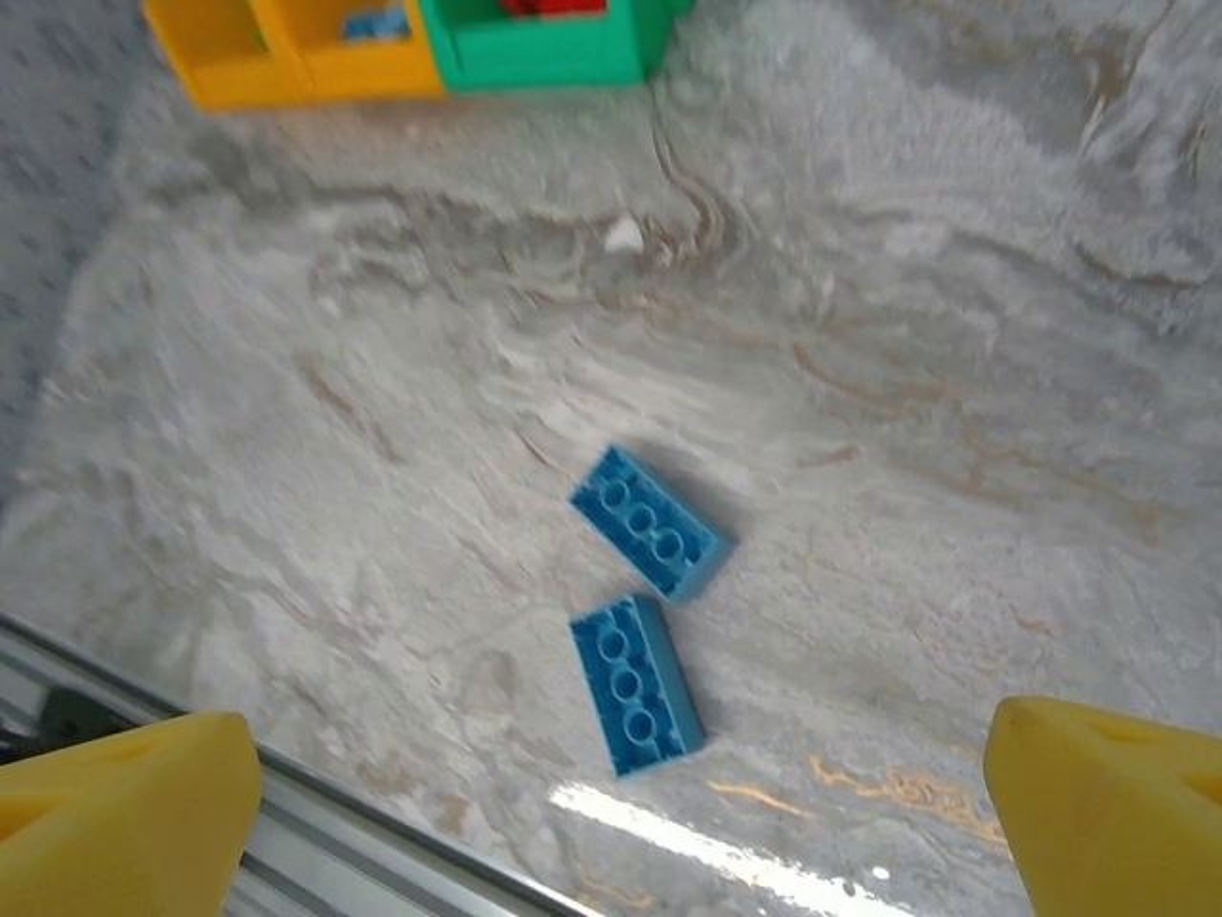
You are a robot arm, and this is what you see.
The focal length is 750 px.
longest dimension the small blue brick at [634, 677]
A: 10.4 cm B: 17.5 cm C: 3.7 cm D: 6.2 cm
D
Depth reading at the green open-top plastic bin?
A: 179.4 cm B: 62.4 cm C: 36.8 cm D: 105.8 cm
C
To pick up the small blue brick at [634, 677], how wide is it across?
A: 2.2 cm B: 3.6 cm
B
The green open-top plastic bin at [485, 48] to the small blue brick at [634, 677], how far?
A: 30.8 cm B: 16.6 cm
A
